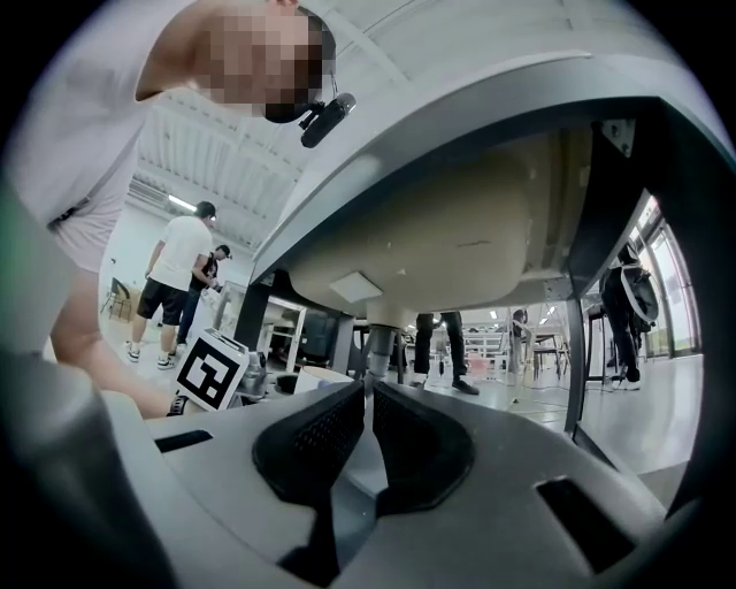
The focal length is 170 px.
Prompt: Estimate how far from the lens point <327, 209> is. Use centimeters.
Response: Roughly 15.2 centimeters

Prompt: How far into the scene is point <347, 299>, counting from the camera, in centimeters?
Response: Roughly 29.9 centimeters

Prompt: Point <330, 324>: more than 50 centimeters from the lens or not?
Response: Yep

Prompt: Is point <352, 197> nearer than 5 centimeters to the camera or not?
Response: Nope

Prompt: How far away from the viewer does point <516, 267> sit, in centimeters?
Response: Roughly 16.8 centimeters

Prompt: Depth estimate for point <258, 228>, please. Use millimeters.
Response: Roughly 3245 millimeters

